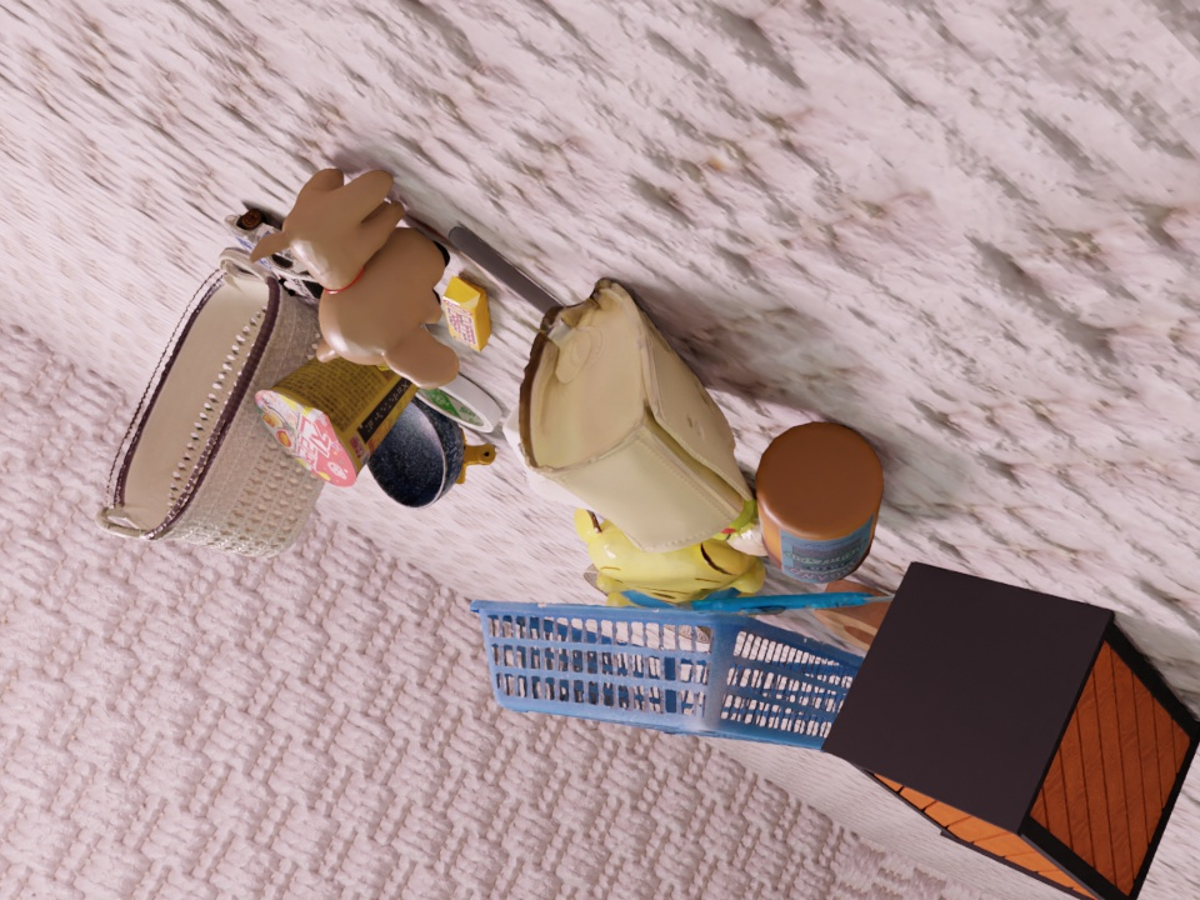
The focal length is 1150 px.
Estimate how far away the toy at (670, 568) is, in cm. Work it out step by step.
Edge pixels: (577, 532), (766, 576)
Real size ≈ 16.1 cm
Size in the image = √((766 − 577)² + (576 − 532)²) = 194 px
Depth = focal length × real size ÷ size in the image = 1150 × 16.1 ÷ 194 = 95.4 cm
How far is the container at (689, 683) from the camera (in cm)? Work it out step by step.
Edge pixels: (485, 648), (850, 688)
Real size ≈ 32.8 cm
Size in the image = √((850 − 485)² + (688 − 648)²) = 367 px
Depth = focal length × real size ÷ size in the image = 1150 × 32.8 ÷ 367 = 102.8 cm
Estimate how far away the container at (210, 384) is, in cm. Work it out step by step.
Edge pixels: (243, 250), (118, 535)
Real size ≈ 26.7 cm
Size in the image = √((243 − 118)² + (535 − 250)²) = 311 px
Depth = focal length × real size ÷ size in the image = 1150 × 26.7 ÷ 311 = 98.7 cm
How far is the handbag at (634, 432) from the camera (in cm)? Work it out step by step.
Edge pixels: (546, 313), (707, 540)
Real size ≈ 15.0 cm
Size in the image = √((707 − 546)² + (540 − 313)²) = 278 px
Depth = focal length × real size ÷ size in the image = 1150 × 15.0 ÷ 278 = 62.1 cm
